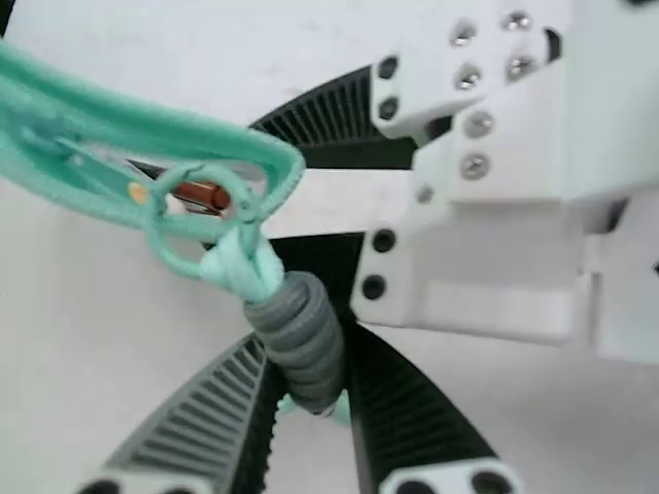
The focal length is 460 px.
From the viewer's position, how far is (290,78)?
0.318 m

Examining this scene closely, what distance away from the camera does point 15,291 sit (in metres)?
0.363

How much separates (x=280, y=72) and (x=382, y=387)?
27.0cm

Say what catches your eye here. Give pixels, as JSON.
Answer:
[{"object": "mint-green cord", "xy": [242, 262]}]

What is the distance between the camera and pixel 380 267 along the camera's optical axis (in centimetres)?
10.1

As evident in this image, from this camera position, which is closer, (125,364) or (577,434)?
(577,434)

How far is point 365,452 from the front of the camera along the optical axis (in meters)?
0.086

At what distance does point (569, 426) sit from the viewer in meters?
0.254

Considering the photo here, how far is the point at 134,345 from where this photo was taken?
0.331 metres

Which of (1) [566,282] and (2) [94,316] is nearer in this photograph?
(1) [566,282]

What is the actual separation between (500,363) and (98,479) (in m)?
0.237

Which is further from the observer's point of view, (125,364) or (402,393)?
(125,364)

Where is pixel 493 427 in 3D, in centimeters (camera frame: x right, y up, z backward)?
(9.2, -10.1, -26.4)

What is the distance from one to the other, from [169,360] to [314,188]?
15.5cm

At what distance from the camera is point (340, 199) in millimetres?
300

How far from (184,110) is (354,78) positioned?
0.242m

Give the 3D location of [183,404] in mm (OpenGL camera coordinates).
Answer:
(-30, -32, -95)

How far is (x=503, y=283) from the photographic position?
0.088 metres
